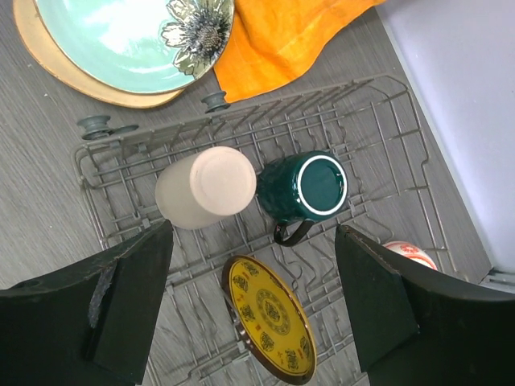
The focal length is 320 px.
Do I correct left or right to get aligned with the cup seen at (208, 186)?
left

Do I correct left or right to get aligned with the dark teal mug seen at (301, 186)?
right

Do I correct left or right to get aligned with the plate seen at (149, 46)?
left

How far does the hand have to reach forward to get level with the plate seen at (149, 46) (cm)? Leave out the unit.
28.7

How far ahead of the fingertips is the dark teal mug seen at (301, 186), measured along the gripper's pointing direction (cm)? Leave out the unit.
14.8

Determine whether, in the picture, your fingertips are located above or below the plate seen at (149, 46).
below

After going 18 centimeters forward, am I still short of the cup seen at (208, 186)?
no

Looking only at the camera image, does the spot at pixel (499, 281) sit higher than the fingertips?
no

